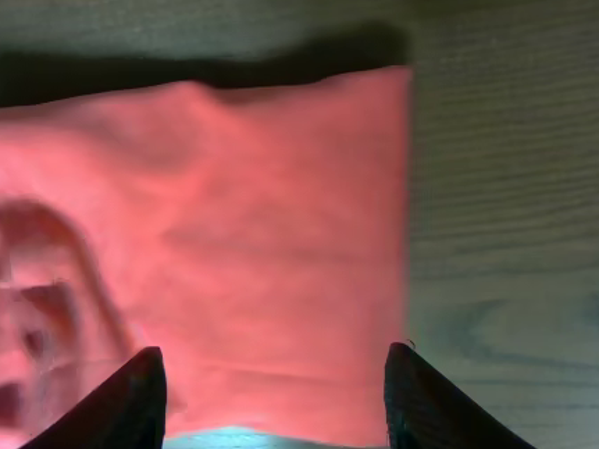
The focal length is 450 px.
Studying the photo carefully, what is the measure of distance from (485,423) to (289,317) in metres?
0.17

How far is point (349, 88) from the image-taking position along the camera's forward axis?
19.0 centimetres

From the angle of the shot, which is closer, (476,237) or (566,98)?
(566,98)

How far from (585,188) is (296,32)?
155mm

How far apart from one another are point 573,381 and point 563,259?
0.08 metres

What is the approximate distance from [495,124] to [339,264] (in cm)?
9.5

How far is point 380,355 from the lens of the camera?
24.2 centimetres

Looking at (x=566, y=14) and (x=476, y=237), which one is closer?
(x=566, y=14)

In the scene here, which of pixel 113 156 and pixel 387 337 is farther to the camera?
pixel 387 337

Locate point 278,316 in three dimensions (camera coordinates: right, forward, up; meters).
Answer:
(-0.011, 0.227, -0.046)

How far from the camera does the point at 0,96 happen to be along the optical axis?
0.608 ft

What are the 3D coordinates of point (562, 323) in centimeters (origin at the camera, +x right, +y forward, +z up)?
(14.2, 25.3, -5.3)

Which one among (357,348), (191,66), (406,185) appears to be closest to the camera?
(191,66)

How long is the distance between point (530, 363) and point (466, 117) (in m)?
0.15

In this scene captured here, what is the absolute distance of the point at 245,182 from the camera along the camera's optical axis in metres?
0.20

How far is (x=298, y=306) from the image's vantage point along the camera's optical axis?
0.740 feet

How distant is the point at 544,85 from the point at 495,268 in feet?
0.30

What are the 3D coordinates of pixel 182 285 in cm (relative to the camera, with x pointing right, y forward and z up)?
(-5.7, 21.6, -3.0)

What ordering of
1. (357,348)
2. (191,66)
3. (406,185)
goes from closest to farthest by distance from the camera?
(191,66) → (406,185) → (357,348)

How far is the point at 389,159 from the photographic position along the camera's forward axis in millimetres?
204

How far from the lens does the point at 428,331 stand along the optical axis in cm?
24.9

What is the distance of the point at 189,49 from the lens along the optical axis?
18.4 centimetres

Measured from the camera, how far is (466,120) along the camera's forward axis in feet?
0.67
